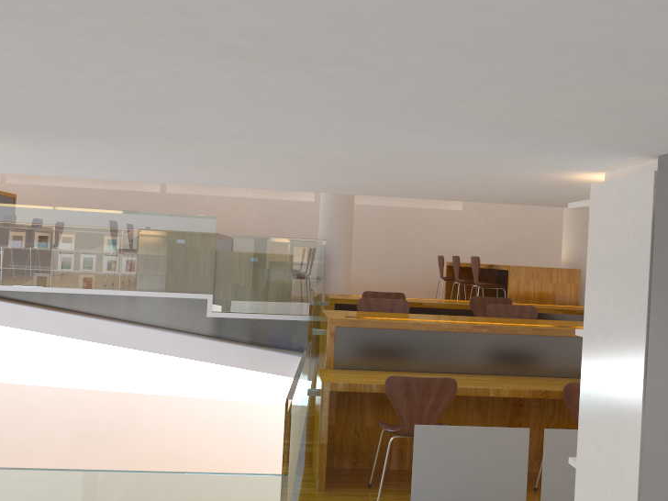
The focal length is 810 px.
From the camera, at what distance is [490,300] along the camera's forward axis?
23.7ft

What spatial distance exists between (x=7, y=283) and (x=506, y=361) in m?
4.93

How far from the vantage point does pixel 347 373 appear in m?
4.86

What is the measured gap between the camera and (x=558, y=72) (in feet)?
3.26

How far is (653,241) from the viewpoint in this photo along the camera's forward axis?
65.7 inches

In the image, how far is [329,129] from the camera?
1.56 metres

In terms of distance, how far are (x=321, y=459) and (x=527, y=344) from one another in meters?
1.54

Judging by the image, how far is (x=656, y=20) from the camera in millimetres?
762

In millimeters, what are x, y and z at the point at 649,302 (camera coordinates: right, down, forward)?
(655, 108, 1668)

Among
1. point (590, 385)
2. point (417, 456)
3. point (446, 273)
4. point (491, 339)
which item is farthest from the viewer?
point (446, 273)

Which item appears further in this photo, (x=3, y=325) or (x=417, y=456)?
(x=3, y=325)

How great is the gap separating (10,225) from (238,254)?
83.8 inches

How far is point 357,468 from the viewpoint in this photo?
197 inches

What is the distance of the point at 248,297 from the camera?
808cm

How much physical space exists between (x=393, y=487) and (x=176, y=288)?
396 centimetres

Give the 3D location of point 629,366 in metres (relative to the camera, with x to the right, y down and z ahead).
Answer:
(0.64, 0.25, 1.74)

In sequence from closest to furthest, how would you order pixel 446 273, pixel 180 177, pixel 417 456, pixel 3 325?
pixel 180 177 → pixel 417 456 → pixel 3 325 → pixel 446 273

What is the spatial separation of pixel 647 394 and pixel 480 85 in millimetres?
874

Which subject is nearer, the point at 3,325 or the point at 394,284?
the point at 3,325

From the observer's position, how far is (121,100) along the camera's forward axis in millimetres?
1371

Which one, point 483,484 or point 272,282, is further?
point 272,282

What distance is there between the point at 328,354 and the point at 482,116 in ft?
12.6

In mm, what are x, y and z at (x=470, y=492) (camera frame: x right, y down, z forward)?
(531, 943, 3151)
